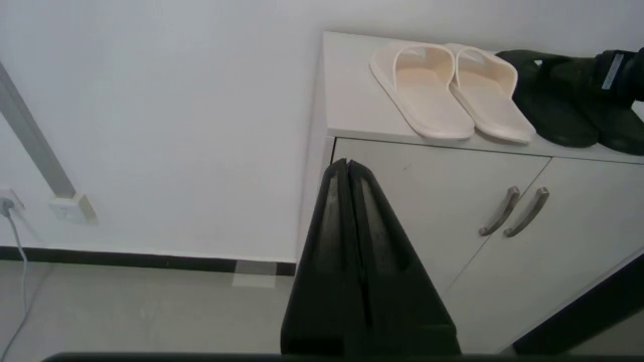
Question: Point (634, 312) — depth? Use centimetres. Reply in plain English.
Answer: As far as I can tell, point (634, 312) is 77.9 centimetres from the camera.

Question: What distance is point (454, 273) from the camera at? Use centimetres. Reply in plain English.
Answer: Point (454, 273) has a depth from the camera of 59.6 centimetres.

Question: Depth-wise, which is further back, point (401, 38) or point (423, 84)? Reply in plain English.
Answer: Between point (423, 84) and point (401, 38), the one that lies farther from the camera is point (401, 38).

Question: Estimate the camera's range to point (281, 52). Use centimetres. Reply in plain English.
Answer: The z-distance from the camera to point (281, 52) is 62.2 centimetres.

